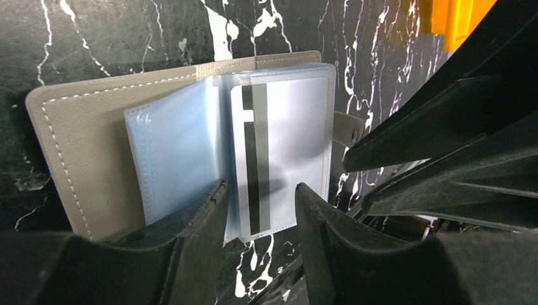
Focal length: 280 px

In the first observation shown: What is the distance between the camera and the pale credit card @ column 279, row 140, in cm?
about 14.6 centimetres
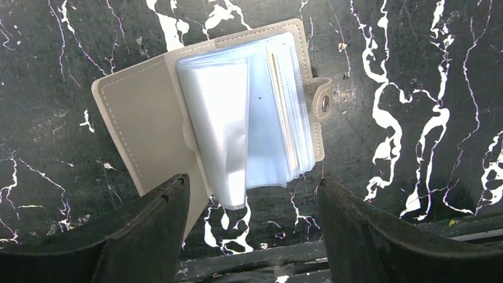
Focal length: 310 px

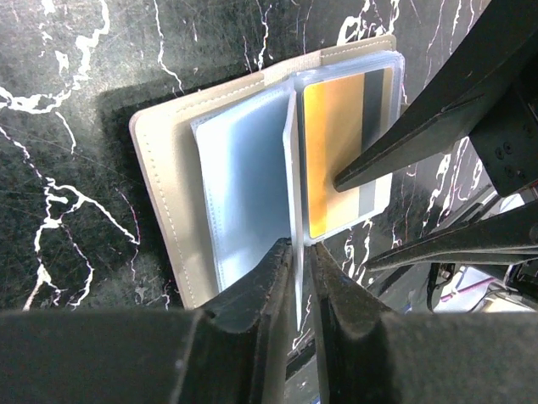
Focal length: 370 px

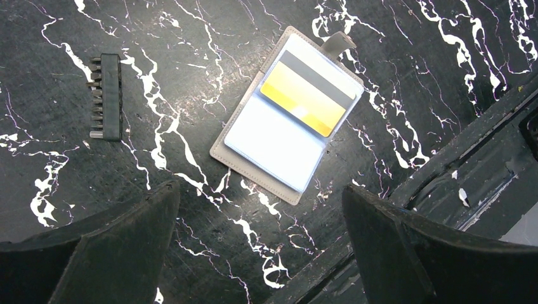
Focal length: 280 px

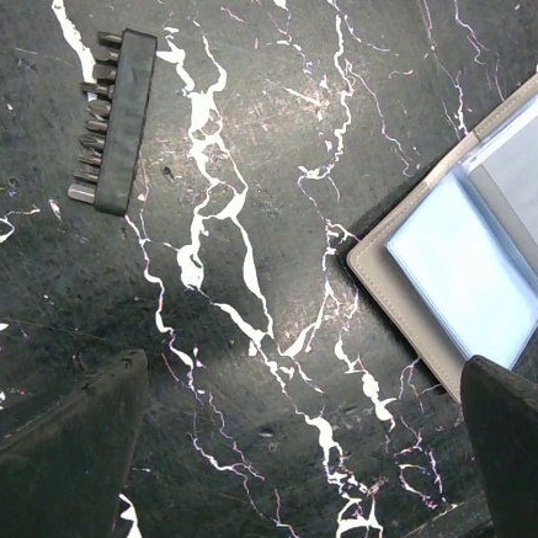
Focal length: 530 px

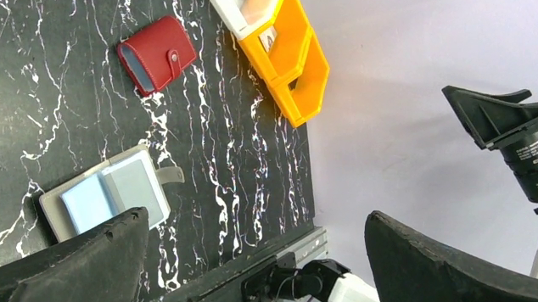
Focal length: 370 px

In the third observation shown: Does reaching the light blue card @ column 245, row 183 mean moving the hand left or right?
left
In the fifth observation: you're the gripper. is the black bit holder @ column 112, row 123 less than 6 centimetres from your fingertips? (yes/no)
no
